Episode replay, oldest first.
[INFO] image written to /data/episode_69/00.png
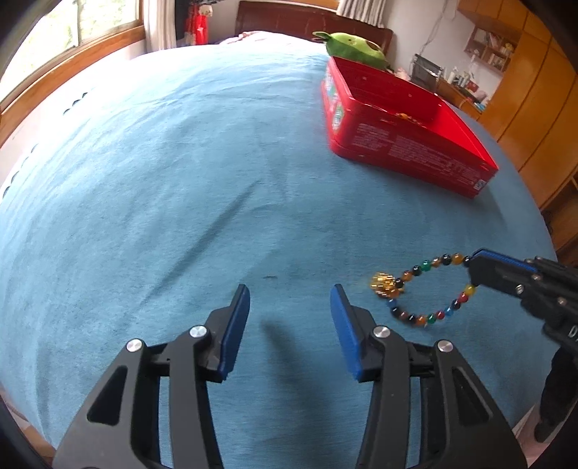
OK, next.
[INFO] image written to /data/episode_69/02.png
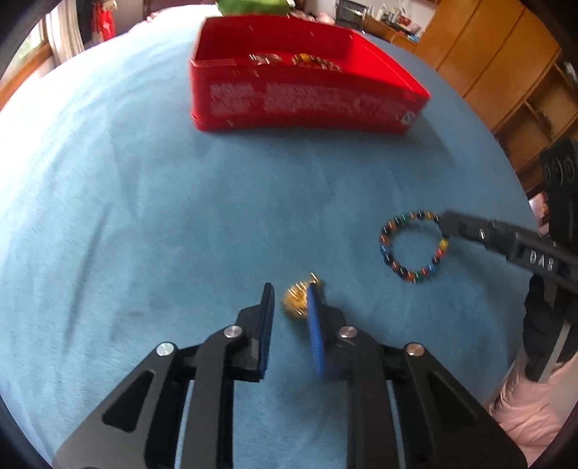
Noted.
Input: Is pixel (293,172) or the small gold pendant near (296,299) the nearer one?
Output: The small gold pendant near (296,299).
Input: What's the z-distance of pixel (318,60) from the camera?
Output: 0.265 meters.
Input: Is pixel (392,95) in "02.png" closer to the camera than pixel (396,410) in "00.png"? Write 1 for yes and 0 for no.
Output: 0
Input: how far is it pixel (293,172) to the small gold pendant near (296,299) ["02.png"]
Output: 0.098 meters.
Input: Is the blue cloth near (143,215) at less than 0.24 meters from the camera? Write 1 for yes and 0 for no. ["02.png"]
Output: 1
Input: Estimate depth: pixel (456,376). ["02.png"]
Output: 0.132 meters.
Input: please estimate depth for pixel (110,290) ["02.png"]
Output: 0.108 meters.
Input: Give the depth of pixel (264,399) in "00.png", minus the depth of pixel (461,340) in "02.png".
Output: -0.042 meters.
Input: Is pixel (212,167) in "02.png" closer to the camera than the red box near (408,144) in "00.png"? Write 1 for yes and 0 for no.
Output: 1
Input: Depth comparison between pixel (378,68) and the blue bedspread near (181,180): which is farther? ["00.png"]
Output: Pixel (378,68).
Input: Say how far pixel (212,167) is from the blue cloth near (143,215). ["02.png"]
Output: 0.064 meters.
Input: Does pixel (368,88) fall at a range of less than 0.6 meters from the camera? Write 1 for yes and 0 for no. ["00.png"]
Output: 1
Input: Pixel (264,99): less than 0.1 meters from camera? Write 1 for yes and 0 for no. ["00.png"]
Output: 0
